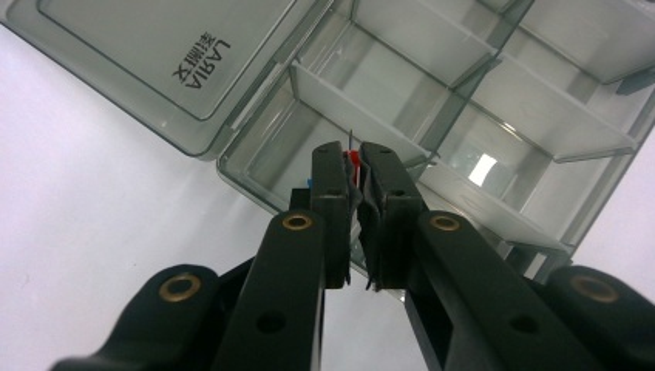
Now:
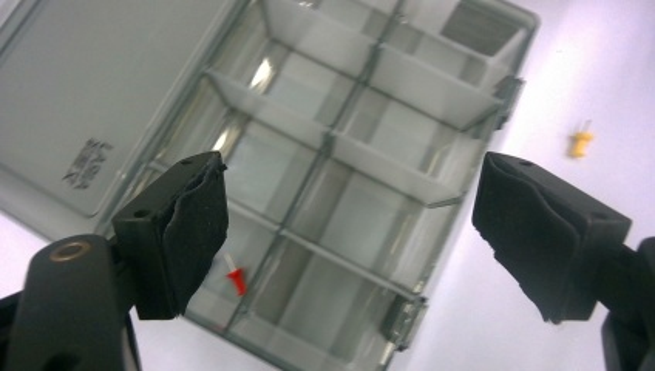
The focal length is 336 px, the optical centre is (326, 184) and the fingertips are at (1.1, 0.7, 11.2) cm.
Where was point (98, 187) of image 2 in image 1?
[213, 88]
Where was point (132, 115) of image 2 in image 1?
[250, 13]
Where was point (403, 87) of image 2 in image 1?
[546, 28]
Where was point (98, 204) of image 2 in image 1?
[213, 107]
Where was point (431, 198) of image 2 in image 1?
[571, 149]
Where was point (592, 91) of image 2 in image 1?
out of view
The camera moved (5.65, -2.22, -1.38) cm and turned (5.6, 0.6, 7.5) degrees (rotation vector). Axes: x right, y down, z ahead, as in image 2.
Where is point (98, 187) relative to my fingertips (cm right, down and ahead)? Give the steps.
Same point in image 1: (213, 88)
Lens distortion: small
With the camera's turn undone = (213, 88) rotated by (-5.6, -0.6, -7.5) degrees = (202, 138)
Shift in x = 202 − 98 = 104 px
Pixels from centre = 202 − 326 = -124 px
Depth = (focal length × move right − pixels from centre × move ahead) / shift = (336 × 5.65 − (-124) × (-1.38)) / 104 = (1898.4 − 171.12) / 104 = 1727.28 / 104 = 16.6 cm
Right of the camera = (x − centre x) × depth / focal length = (98 − 326) × 16.6 / 336 = -11.3 cm
Down from the camera = (y − centre y) × depth / focal length = (187 − 184) × 16.6 / 336 = 0.1 cm
Offset = (right, down, depth) − fingertips = (-11.3, 0.1, 16.6) − (1.1, 0.7, 11.2) = (-12.4, -0.6, 5.4) cm
Between the fingers? no
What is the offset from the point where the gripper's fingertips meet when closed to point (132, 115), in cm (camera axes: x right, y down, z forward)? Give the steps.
Same point in image 1: (250, 13)
Lens distortion: small
With the camera's turn undone = (250, 13) rotated by (-5.6, -0.6, -7.5) degrees = (231, 63)
Shift in x = 231 − 132 = 99 px
Pixels from centre = 231 − 326 = -95 px
Depth = (focal length × move right − pixels from centre × move ahead) / shift = (336 × 5.65 − (-95) × (-1.38)) / 99 = (1898.4 − 131.1) / 99 = 1767.3 / 99 = 17.9 cm
Right of the camera = (x − centre x) × depth / focal length = (132 − 326) × 17.9 / 336 = -10.3 cm
Down from the camera = (y − centre y) × depth / focal length = (115 − 184) × 17.9 / 336 = -3.7 cm
Offset = (right, down, depth) − fingertips = (-10.3, -3.7, 17.9) − (1.1, 0.7, 11.2) = (-11.4, -4.4, 6.7) cm
Between the fingers? no
